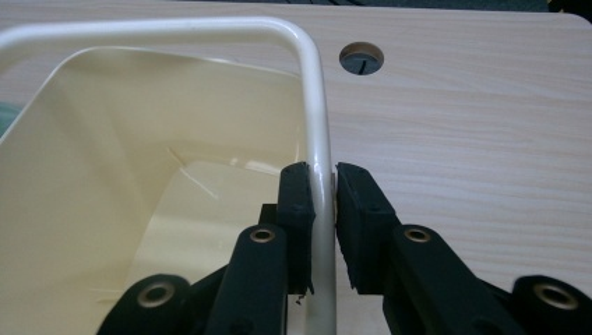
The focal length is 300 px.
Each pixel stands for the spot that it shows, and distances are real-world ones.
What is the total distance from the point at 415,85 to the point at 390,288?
294 millimetres

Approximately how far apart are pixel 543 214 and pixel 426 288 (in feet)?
0.908

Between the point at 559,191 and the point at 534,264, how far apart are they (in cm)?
7.2

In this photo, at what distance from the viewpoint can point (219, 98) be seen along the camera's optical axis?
0.209 meters

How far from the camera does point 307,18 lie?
37.6 cm

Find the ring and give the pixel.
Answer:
(312, 84)

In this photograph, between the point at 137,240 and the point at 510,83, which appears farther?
the point at 510,83

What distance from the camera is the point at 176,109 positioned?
0.741 feet

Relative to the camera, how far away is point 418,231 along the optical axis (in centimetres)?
7.2

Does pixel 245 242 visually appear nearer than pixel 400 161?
Yes

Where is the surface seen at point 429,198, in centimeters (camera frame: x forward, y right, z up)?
(26.9, 11.9, -2.8)

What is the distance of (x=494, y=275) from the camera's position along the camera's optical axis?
0.786 ft

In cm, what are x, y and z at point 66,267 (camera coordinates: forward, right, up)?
(19.5, -14.8, -6.5)

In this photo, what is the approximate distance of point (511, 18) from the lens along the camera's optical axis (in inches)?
13.74

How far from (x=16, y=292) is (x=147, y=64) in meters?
0.149

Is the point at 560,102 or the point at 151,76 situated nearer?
the point at 151,76

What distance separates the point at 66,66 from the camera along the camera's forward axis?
0.176 m

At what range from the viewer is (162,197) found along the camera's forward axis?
287 mm
